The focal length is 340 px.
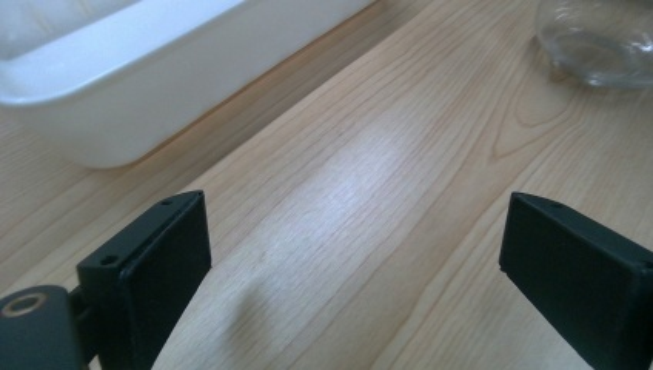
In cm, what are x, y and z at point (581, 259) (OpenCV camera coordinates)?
(5.3, 1.5, 6.9)

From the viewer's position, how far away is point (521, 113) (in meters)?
0.172

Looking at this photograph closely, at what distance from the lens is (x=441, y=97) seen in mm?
178

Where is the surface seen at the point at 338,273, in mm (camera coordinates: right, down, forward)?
(4, 34, 129)

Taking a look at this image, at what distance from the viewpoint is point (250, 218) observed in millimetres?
141

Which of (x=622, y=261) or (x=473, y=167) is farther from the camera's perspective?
(x=473, y=167)

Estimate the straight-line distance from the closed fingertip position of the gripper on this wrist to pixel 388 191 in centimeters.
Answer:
3.9

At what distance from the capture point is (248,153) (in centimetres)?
15.8

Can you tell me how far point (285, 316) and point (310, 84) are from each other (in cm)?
12.0

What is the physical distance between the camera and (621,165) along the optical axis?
0.509 ft

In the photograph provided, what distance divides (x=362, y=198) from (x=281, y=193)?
0.117 ft

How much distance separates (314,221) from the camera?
0.140 metres

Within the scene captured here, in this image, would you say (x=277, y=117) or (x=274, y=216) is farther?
(x=277, y=117)

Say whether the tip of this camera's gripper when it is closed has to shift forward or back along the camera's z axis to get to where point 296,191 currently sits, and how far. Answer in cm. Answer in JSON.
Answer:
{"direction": "forward", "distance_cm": 3.4}

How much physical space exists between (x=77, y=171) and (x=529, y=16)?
278 millimetres

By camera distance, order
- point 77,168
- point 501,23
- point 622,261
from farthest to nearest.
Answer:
1. point 501,23
2. point 77,168
3. point 622,261

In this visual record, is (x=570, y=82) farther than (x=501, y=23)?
No

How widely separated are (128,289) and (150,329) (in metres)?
0.012

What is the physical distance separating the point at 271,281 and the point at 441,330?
6.4 centimetres

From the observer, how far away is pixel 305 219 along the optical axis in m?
0.141

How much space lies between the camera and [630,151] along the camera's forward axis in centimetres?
15.9

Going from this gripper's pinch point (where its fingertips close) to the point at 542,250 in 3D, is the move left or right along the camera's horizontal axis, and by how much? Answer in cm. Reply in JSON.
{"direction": "right", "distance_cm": 4.2}

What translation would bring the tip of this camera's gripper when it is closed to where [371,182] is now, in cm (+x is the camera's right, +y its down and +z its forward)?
(1.1, -0.9, 3.7)

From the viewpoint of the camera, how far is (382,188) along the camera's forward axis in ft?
0.488

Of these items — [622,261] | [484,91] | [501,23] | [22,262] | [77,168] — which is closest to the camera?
[622,261]

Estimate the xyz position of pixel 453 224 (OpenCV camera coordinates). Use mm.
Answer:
(53, 16, 139)

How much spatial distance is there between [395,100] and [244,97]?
3.14 inches
